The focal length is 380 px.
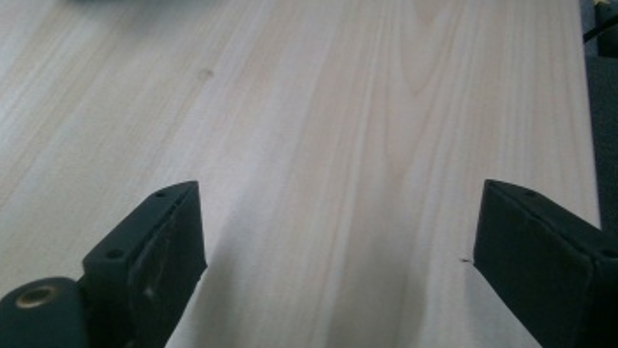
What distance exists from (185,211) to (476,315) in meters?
0.09

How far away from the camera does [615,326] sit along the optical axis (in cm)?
6.5

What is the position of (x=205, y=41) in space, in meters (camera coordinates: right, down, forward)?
(-0.043, -0.054, 0.156)

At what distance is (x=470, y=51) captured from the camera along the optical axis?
16.7 cm

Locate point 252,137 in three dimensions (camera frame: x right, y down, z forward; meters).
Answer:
(-0.020, -0.013, 0.137)

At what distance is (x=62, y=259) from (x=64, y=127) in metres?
0.05

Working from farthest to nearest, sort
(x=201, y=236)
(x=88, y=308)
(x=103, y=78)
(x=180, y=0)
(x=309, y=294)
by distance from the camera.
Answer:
(x=180, y=0) → (x=103, y=78) → (x=309, y=294) → (x=201, y=236) → (x=88, y=308)

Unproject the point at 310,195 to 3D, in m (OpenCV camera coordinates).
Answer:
(0.001, 0.007, 0.129)

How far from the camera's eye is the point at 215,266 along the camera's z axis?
0.12m

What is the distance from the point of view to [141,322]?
0.202 feet

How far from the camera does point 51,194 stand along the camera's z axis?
4.75 inches

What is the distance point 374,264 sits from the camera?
120mm

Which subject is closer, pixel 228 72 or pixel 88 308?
pixel 88 308

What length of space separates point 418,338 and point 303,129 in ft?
0.26

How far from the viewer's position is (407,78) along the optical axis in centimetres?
15.7

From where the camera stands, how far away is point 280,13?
0.550 feet

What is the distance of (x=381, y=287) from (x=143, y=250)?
7.6 centimetres

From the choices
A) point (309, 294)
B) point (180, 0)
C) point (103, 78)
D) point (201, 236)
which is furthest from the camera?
point (180, 0)

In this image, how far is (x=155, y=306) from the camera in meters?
0.07

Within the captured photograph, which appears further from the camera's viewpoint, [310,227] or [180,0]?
[180,0]

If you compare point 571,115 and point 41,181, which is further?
point 571,115

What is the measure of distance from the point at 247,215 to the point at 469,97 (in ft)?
0.33

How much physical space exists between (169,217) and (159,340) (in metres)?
0.02
